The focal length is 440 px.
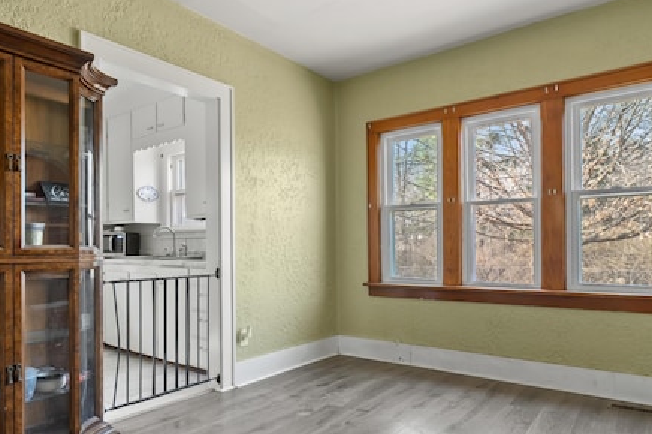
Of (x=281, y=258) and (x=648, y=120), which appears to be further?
(x=281, y=258)

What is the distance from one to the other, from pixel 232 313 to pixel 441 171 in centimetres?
213

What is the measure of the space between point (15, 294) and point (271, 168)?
7.12ft

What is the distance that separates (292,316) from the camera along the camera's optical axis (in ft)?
12.8

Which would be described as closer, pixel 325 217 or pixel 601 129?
pixel 601 129

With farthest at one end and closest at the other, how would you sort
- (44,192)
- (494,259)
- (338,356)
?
1. (338,356)
2. (494,259)
3. (44,192)

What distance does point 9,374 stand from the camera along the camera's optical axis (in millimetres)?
1930

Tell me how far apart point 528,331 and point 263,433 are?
2.09 metres

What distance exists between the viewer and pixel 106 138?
17.9 feet

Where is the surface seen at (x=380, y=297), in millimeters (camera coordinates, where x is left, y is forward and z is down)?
(-533, 4115, 774)

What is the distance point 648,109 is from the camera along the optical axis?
2.87 m

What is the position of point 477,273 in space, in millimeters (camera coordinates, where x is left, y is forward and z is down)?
(-1297, 3597, 480)

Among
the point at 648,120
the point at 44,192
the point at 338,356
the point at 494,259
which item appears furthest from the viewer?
the point at 338,356

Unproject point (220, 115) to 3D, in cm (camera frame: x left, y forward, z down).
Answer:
(78, 339, -75)

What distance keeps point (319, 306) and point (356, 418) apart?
1636 mm

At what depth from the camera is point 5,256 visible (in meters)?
1.94

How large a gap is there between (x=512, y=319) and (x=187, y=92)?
2.97 m

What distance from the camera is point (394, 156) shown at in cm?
421

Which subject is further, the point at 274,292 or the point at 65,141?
the point at 274,292

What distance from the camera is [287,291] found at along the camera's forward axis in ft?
12.7

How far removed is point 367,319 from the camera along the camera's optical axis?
13.8 feet

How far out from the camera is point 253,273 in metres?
3.58

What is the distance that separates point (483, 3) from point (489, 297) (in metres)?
2.18
